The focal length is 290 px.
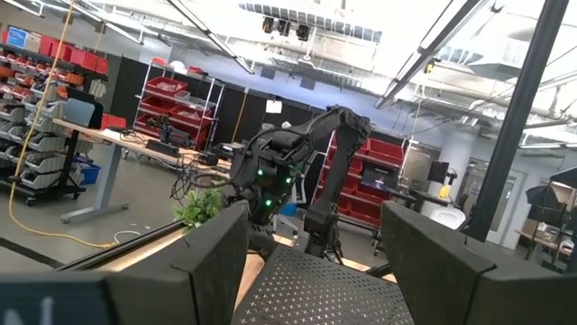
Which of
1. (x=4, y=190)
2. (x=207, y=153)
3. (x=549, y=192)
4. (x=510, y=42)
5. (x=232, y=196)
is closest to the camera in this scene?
(x=232, y=196)

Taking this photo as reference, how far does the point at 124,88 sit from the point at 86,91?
3134 mm

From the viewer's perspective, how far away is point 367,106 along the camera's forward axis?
17.222 feet

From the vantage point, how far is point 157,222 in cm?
300.3

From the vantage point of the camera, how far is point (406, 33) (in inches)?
140.11

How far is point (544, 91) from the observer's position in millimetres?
3711

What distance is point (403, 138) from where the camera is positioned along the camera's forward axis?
503.7 centimetres

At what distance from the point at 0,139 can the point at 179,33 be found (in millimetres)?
3355

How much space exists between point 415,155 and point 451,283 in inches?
206.03

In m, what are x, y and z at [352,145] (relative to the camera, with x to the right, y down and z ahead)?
(0.156, -0.050, 0.744)

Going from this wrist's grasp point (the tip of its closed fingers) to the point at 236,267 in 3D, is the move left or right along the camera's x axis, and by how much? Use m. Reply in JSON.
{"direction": "left", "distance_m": 0.027}

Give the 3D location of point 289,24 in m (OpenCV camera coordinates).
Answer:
(-0.017, -2.137, 4.420)

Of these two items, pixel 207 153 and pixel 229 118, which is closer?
pixel 207 153

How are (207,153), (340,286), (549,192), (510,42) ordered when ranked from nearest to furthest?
(340,286), (207,153), (510,42), (549,192)

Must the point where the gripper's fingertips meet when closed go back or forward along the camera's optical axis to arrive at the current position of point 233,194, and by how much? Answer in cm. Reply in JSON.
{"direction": "forward", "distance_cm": 46.2}

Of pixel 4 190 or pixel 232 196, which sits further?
pixel 4 190

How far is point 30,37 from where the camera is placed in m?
2.496

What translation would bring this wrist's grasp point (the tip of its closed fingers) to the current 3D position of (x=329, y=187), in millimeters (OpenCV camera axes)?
(93, 39, 671)

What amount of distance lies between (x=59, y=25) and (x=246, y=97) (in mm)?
3301

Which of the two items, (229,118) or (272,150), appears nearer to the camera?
(272,150)

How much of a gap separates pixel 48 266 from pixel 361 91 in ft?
15.950

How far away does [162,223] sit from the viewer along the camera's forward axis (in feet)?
9.836

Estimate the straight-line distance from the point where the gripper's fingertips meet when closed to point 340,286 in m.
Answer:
0.343

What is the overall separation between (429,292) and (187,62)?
19.935 feet

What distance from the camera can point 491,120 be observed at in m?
4.671

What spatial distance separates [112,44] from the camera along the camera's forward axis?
17.608 ft

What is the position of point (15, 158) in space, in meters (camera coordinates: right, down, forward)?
(-2.482, -0.064, 2.605)
